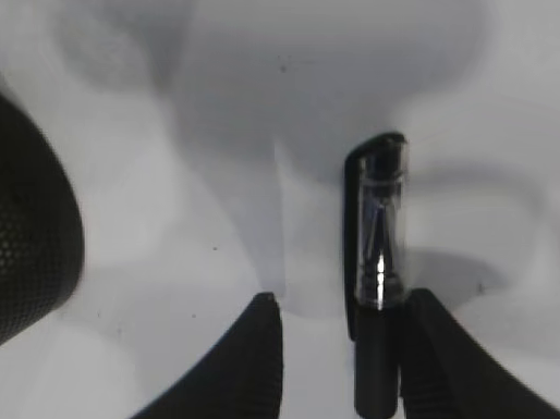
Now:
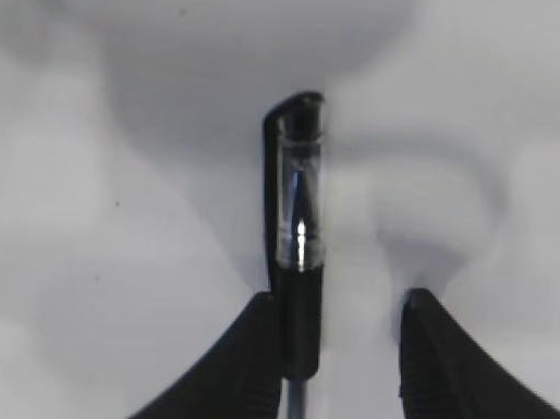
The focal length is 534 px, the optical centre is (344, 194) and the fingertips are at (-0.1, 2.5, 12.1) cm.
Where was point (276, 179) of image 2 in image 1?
[356, 217]
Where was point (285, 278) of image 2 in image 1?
[363, 315]
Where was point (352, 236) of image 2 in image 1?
[431, 278]
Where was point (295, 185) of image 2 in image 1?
[375, 220]
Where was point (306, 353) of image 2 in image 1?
[383, 394]
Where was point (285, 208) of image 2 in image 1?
[365, 244]
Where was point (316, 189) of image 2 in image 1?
[396, 227]
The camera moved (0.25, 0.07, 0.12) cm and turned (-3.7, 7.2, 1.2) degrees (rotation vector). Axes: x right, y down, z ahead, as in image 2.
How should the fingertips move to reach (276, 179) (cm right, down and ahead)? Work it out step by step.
Match in image 1: (356, 217)
Lens distortion: small
With the camera's turn undone = (356, 217) rotated by (3.7, -7.2, -1.2) degrees = (289, 183)
Disparity in x = 289 - 276 = 13 px
Pixels from centre = 289 - 344 = -55 px
Depth = (focal length * move right - pixels from centre * move ahead) / disparity = (534 * 0.25 - (-55) * 0.12) / 13 = (133.5 - (-6.6)) / 13 = 140.1 / 13 = 10.8 cm
Right of the camera = (x - centre x) * depth / focal length = (276 - 344) * 10.8 / 534 = -1.4 cm
Down from the camera = (y - centre y) * depth / focal length = (179 - 194) * 10.8 / 534 = -0.3 cm
From the fingertips = (right, down, depth) - fingertips = (-1.4, -0.3, 10.8) - (-0.1, 2.5, 12.1) = (-1.3, -2.8, -1.3) cm
Between the fingers? no
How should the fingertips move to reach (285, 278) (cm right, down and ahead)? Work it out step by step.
Match in image 1: (363, 315)
Lens distortion: small
With the camera's turn undone = (363, 315) rotated by (3.7, -7.2, -1.2) degrees = (298, 280)
Disparity in x = 298 - 285 = 13 px
Pixels from centre = 298 - 344 = -46 px
Depth = (focal length * move right - pixels from centre * move ahead) / disparity = (534 * 0.25 - (-46) * 0.12) / 13 = (133.5 - (-5.52)) / 13 = 139.02 / 13 = 10.7 cm
Right of the camera = (x - centre x) * depth / focal length = (285 - 344) * 10.7 / 534 = -1.2 cm
Down from the camera = (y - centre y) * depth / focal length = (278 - 194) * 10.7 / 534 = 1.7 cm
From the fingertips = (right, down, depth) - fingertips = (-1.2, 1.7, 10.7) - (-0.1, 2.5, 12.1) = (-1.1, -0.8, -1.4) cm
Between the fingers? maybe
